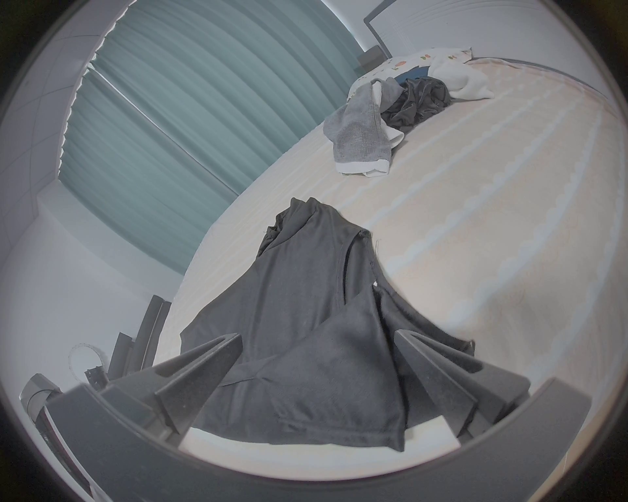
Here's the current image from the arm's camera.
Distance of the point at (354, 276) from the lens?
The point at (354, 276) sits about 18.5 cm away.

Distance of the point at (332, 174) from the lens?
The point at (332, 174) sits about 38.5 cm away.

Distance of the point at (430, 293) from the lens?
The point at (430, 293) sits about 13.2 cm away.

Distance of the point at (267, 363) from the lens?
The point at (267, 363) sits about 18.1 cm away.

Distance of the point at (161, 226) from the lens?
The point at (161, 226) sits about 156.1 cm away.

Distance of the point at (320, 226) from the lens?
The point at (320, 226) sits about 28.4 cm away.

